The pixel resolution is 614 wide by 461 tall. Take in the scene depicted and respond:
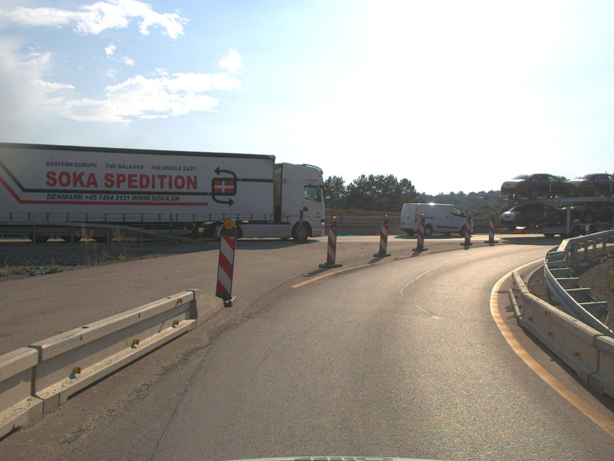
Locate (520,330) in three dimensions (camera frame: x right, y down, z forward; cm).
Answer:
(331, 148, 961)

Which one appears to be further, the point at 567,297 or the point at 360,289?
the point at 360,289

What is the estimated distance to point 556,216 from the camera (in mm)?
39068

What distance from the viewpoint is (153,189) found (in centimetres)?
2823

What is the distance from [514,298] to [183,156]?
19527 mm

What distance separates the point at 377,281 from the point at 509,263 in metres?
7.95

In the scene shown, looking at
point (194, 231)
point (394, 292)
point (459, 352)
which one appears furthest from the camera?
point (194, 231)

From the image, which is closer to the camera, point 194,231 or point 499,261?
point 499,261

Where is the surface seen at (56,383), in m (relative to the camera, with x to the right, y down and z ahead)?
(-2.05, 1.19, 5.09)

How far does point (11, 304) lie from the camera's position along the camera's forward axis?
33.2ft

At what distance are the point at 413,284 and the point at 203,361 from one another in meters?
9.21

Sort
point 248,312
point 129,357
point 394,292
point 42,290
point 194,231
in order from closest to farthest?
point 129,357
point 248,312
point 42,290
point 394,292
point 194,231

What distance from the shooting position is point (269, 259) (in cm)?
2080

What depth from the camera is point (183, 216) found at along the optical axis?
28851mm

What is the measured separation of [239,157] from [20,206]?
9.86 meters

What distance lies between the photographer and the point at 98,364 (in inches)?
229

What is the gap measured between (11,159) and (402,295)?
1950cm

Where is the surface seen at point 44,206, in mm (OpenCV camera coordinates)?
(-11155, -964, 26403)

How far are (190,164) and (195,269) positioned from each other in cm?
1286

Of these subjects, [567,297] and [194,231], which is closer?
[567,297]

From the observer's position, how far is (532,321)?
9.62 m

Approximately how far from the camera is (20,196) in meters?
26.0

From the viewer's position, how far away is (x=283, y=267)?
18.4 m
